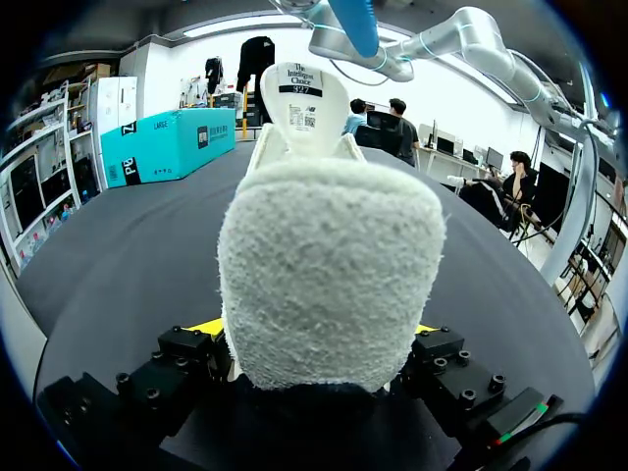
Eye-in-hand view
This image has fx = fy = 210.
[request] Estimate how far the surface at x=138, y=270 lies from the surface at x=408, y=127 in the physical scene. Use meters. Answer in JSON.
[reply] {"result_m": 2.486}
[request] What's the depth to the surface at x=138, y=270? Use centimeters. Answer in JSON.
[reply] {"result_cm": 15.0}
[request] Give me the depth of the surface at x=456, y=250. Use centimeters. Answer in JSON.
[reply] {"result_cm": 22.8}
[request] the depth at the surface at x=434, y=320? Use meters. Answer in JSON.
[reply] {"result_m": 0.138}
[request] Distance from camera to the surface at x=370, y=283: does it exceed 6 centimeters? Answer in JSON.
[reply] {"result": false}
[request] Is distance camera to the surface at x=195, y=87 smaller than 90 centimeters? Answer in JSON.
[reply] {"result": false}
